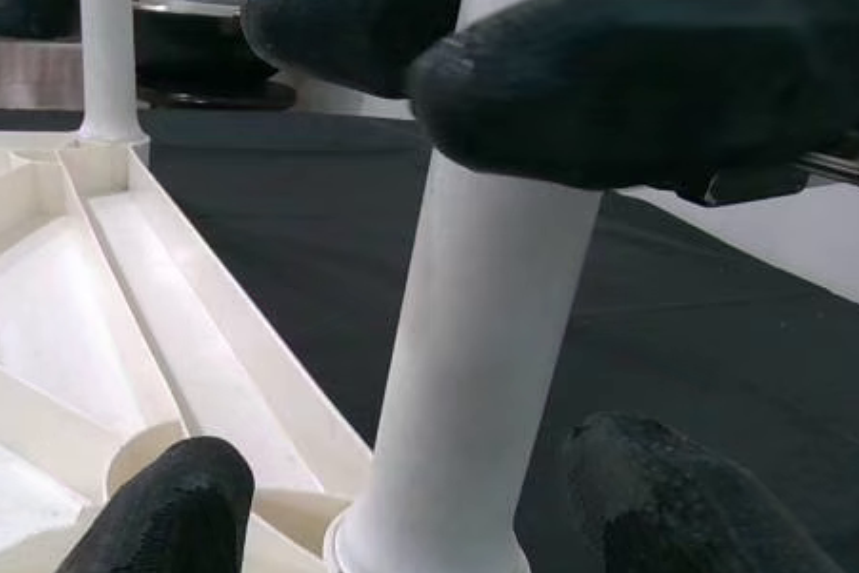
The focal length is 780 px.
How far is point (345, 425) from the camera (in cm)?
25.2
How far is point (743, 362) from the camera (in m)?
0.461
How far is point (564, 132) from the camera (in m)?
0.095
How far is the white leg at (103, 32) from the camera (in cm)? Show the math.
Actual size: about 3.5 cm
Opposite edges: (83, 32), (133, 32)
Size in the image = 133 - 83 = 50 px
Distance = focal length * actual size / size in the image = 780 * 3.5 / 50 = 54.6 cm
